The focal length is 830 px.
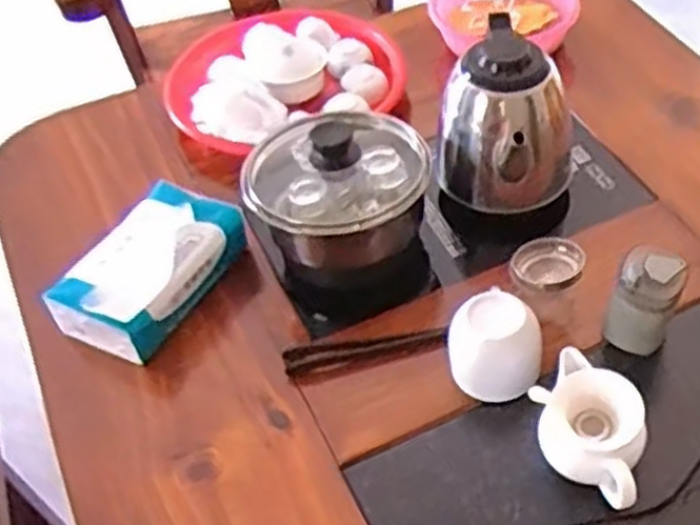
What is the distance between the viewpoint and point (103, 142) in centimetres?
105.6

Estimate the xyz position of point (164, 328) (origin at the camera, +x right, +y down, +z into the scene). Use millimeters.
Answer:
(-155, 60, 753)

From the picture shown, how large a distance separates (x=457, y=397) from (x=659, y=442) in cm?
16.8

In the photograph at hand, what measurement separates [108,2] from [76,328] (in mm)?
864

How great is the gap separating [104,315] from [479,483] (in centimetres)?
33.4

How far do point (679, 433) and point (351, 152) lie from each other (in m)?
0.37

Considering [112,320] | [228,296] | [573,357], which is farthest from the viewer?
[228,296]

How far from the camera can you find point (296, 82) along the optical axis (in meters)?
0.96

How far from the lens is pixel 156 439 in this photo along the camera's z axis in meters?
0.70

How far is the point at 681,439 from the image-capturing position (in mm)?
621

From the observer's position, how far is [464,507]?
2.000 ft

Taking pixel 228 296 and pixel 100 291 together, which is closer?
pixel 100 291

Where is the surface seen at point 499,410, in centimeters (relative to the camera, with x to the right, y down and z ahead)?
(12.4, 12.3, 67.0)

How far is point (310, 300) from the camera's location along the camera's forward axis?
80.0cm

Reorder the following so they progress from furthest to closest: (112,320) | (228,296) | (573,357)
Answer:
(228,296)
(112,320)
(573,357)

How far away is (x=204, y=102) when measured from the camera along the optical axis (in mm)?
940

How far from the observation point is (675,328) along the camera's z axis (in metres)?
0.69

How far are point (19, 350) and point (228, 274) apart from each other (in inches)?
49.54

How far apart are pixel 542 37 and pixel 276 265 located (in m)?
0.43

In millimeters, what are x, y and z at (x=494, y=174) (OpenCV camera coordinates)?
(138, -83, 783)

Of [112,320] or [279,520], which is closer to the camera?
[279,520]

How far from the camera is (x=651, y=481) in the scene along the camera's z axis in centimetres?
59.5
